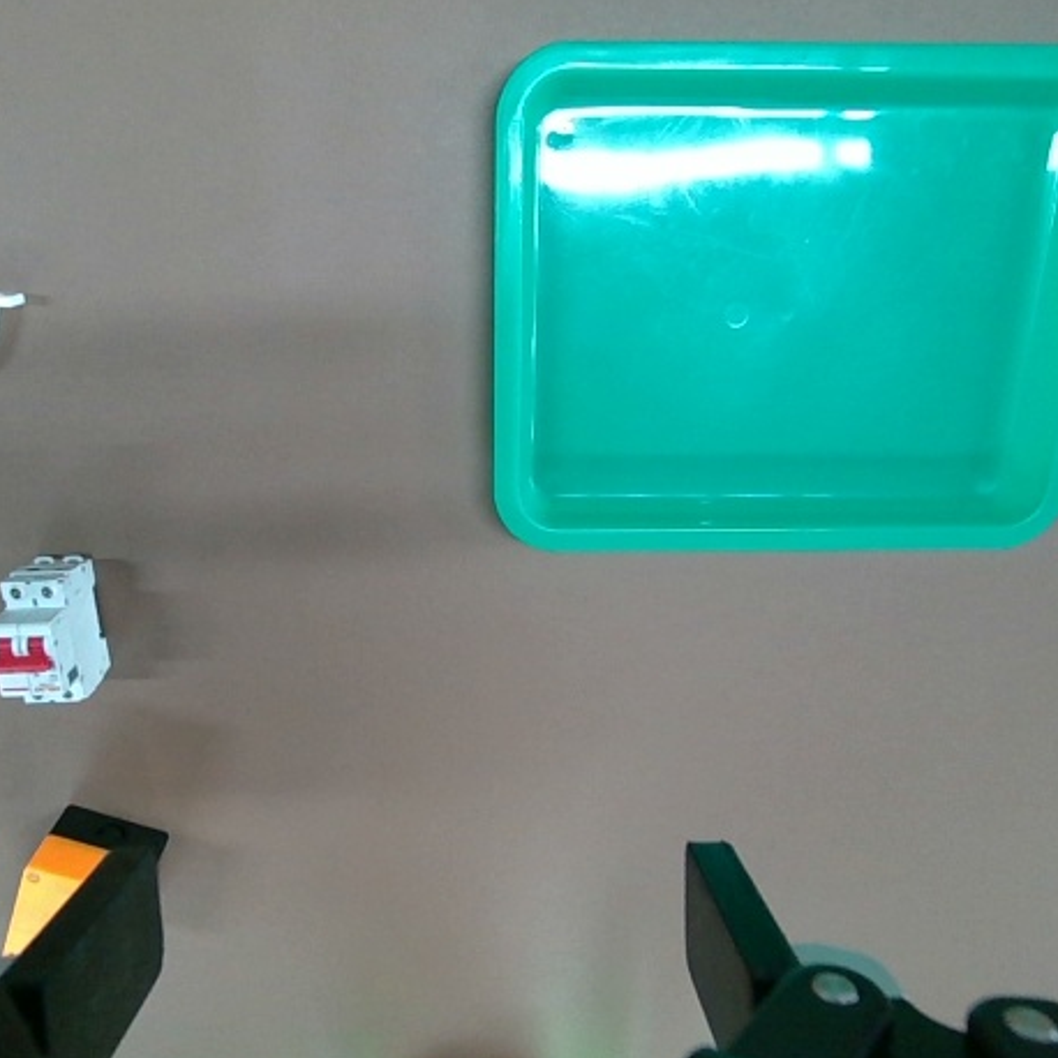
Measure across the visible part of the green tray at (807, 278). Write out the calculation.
Real size ~ 26.4 cm
Edge pixels: (823, 45), (823, 546)
Apparent size = 546 - 45 = 501 px
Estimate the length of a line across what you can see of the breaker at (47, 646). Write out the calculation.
Real size ~ 8.1 cm
Edge pixels: (32, 563), (57, 702)
Apparent size = sqrt((57 - 32)**2 + (702 - 563)**2) = 141 px
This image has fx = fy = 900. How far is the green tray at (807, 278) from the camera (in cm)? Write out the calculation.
Depth = focal length * real size / apparent size = 900 * 26.4 / 501 = 47.4 cm
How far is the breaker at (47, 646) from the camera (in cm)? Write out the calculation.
Depth = focal length * real size / apparent size = 900 * 8.1 / 141 = 51.7 cm
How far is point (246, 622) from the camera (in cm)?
55.7
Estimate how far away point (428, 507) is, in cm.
53.5
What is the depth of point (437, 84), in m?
0.462
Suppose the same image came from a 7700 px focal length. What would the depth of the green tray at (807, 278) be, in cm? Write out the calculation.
Depth = focal length * real size / apparent size = 7700 * 26.4 / 501 = 405.7 cm
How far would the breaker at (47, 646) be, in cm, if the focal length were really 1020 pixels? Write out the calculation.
Depth = focal length * real size / apparent size = 1020 * 8.1 / 141 = 58.6 cm
